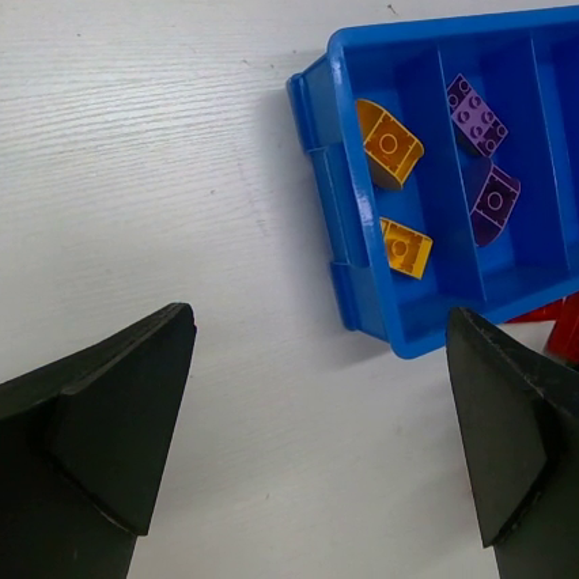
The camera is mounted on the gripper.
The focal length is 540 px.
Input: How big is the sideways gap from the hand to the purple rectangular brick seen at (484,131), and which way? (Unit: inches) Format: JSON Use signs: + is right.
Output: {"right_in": 5}
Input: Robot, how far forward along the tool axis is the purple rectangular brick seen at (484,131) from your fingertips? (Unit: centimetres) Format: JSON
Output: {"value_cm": 26}
